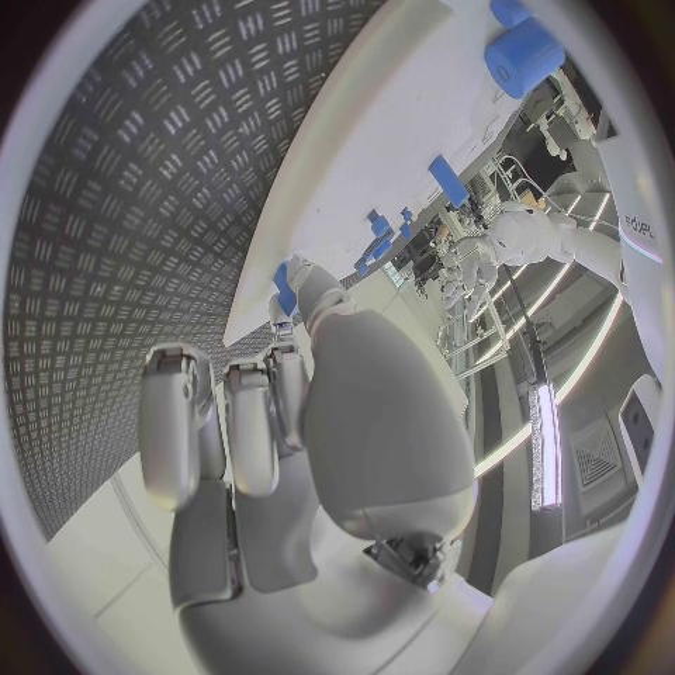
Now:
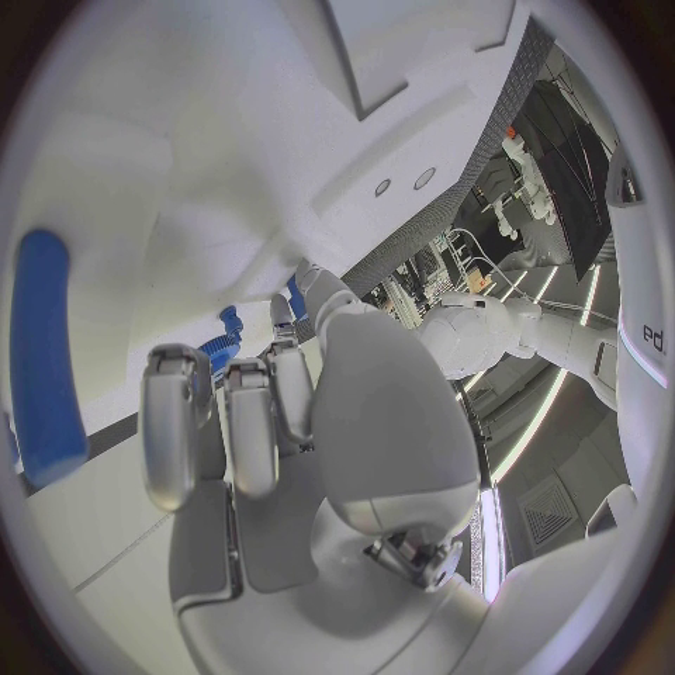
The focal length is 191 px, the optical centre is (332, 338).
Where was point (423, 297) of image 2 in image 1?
[481, 217]
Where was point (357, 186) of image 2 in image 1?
[464, 150]
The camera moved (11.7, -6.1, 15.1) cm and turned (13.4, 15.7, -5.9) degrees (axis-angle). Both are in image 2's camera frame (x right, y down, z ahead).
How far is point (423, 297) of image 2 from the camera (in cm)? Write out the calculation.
Same point in image 1: (481, 217)
Lens distortion: too large to triangulate
Depth by eye ≈ 72.3 cm
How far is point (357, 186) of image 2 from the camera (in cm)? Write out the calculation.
Same point in image 1: (464, 150)
Lens distortion: too large to triangulate
Depth by eye ≈ 9.8 cm
